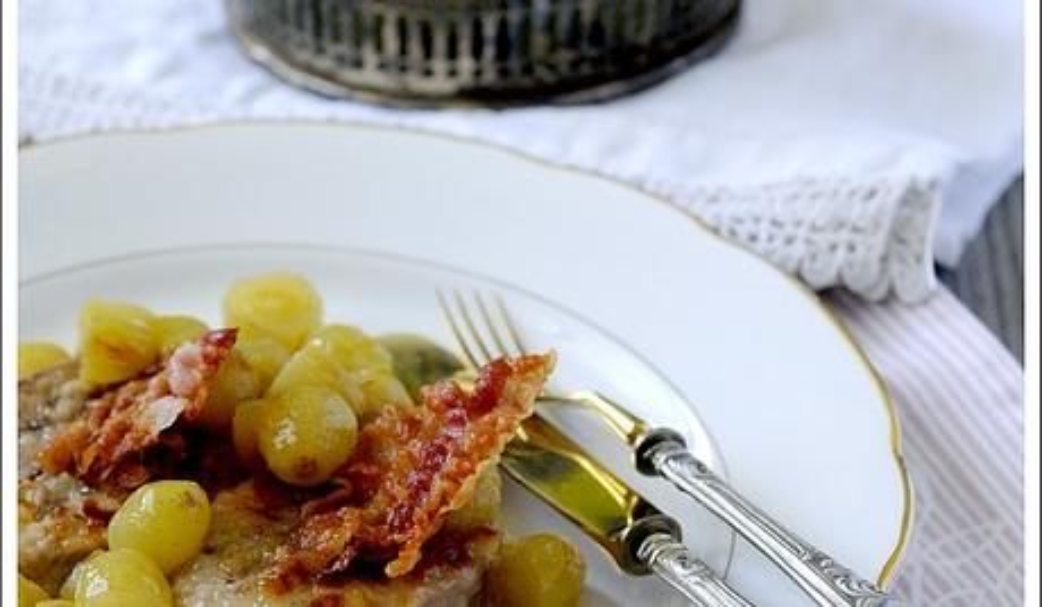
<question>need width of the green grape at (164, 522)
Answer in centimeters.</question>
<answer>Maybe 1.9 cm.</answer>
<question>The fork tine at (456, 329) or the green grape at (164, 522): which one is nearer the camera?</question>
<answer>Should be the green grape.</answer>
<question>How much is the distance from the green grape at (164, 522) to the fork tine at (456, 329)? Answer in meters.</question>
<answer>Just about 0.141 m.</answer>
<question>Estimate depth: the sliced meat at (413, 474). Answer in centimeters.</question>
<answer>I'd say 53.9 cm.</answer>
